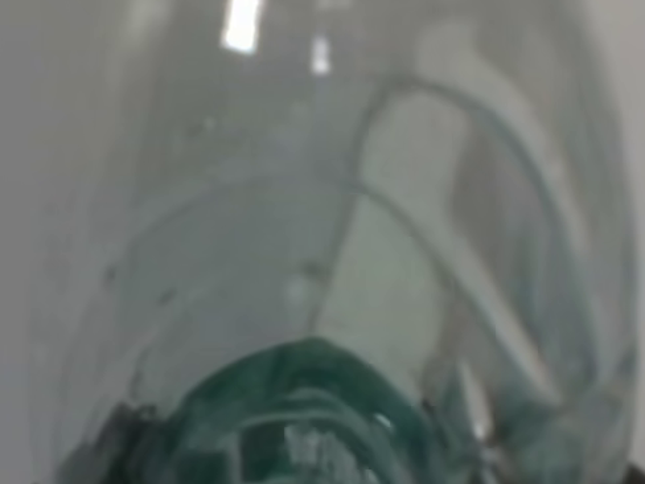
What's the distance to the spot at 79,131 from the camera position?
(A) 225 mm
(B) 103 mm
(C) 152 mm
A
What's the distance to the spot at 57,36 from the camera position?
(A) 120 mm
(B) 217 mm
B
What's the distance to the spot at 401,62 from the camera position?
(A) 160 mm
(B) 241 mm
B
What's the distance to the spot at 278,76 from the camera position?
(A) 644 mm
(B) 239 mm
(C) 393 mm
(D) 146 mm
B
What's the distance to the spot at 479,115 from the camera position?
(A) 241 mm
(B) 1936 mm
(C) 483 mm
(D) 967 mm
A
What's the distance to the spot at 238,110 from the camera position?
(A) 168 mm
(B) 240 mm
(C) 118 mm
B
